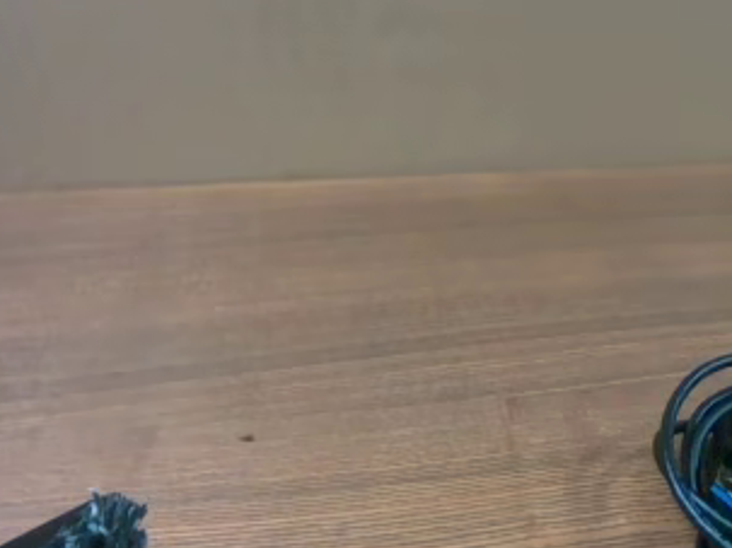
What is the depth value of the point at [404, 307] in centimeters? Round it.

46 centimetres

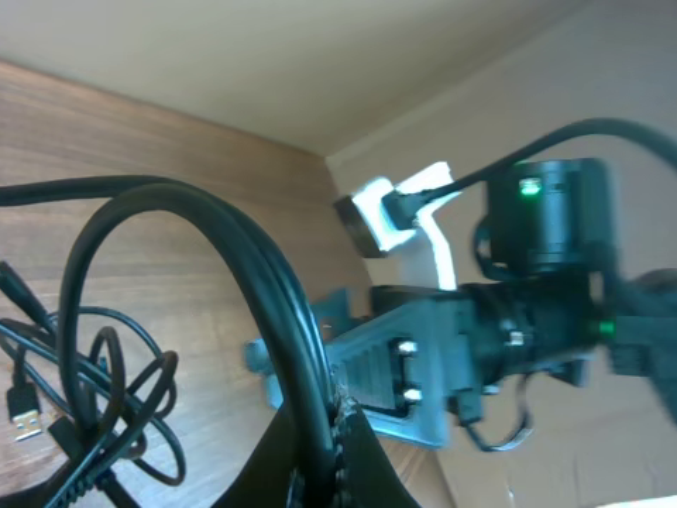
What is the depth value of the point at [611, 91] in centimeters? Round it.

76 centimetres

